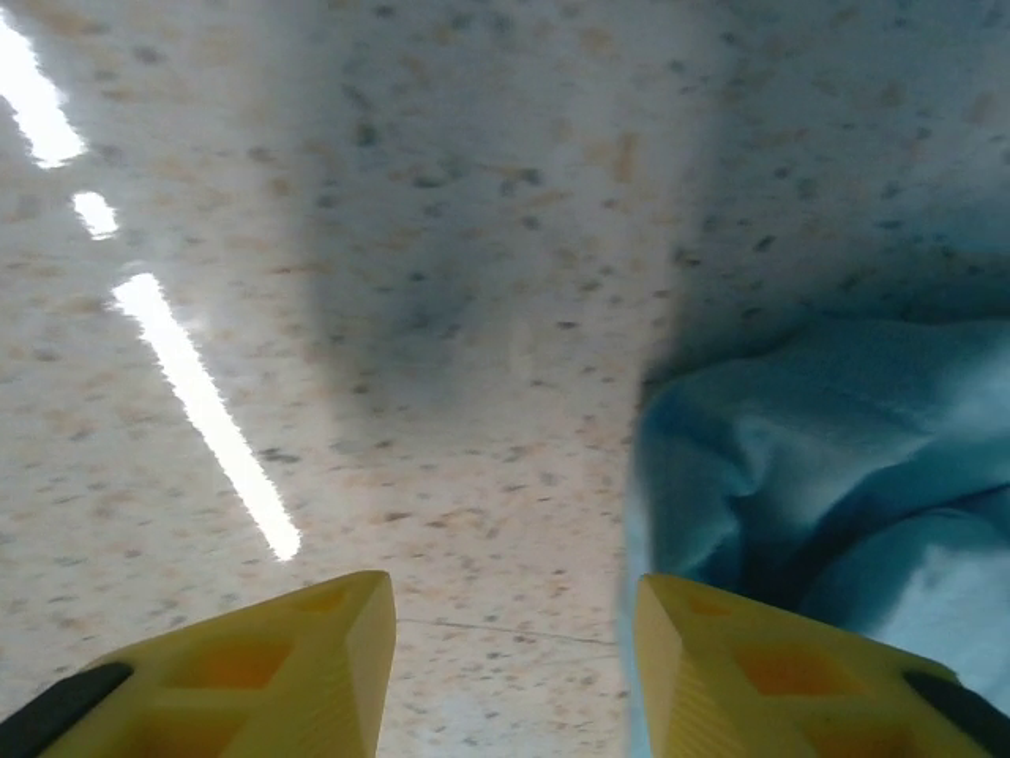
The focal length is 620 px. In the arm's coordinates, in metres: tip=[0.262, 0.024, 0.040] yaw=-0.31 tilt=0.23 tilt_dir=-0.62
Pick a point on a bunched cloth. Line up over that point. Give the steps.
Bunched cloth: pixel (821, 458)
Spot straight below the gripper: (478, 469)
Offset right in the picture: about 0.053 m
Offset up in the picture: about 0.014 m
Picture right, in the arm's axes = (cos(yaw), sin(yaw)) = (cos(-0.31), sin(-0.31)) = (0.952, -0.305)
Picture up, in the arm's axes = (-sin(yaw), cos(yaw)) = (0.305, 0.952)
Move = offset right * picture right + offset up * picture up = 0.053 * (0.952, -0.305) + 0.014 * (0.305, 0.952) = (0.055, -0.003) m
Goal = tip + move = (0.262, 0.024) + (0.055, -0.003) = (0.317, 0.021) m
Length of the move = sqrt(0.055^2 + (-0.003)^2) = 0.055 m
Lined up before moving (within 0.02 m)? 0.055 >= 0.02, so no
